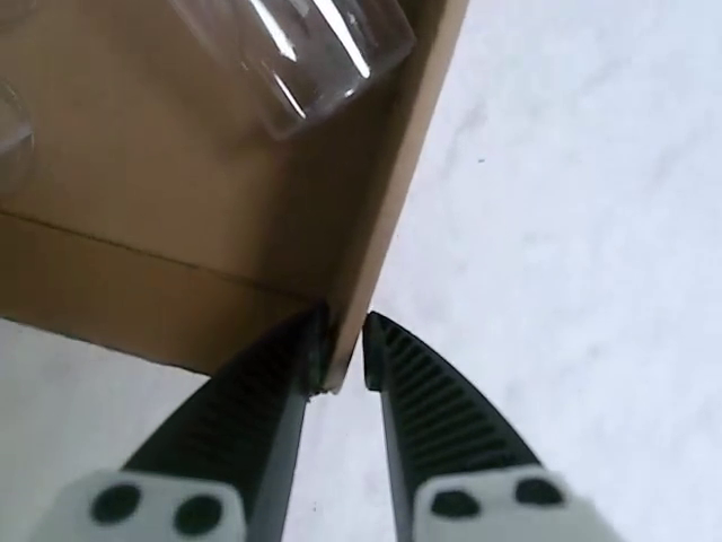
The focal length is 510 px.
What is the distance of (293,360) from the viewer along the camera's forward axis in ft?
0.38

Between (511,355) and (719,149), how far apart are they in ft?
0.30

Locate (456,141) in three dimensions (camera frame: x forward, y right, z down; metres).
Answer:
(0.157, 0.031, -0.038)

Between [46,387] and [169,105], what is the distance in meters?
0.11

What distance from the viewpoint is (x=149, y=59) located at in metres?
0.15

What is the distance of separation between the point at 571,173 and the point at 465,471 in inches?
4.29

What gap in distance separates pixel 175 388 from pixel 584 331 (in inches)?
5.55

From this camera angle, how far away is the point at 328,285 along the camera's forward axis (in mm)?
164

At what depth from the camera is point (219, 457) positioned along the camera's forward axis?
3.35 inches

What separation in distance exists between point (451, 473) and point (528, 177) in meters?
0.10

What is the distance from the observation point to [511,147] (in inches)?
6.18

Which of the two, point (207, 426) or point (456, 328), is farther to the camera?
point (456, 328)

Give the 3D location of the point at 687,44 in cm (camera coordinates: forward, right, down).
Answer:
(15.1, 9.8, -6.6)

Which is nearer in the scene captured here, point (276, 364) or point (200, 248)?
point (276, 364)

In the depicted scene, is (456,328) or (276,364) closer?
(276,364)

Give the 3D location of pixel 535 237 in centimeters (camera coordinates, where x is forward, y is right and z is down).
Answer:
(16.4, 5.8, -0.9)

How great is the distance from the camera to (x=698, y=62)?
15.2cm

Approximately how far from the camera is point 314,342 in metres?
0.13

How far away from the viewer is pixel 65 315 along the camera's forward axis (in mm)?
149

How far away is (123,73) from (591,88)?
0.14 metres

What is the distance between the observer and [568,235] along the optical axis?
0.16 m
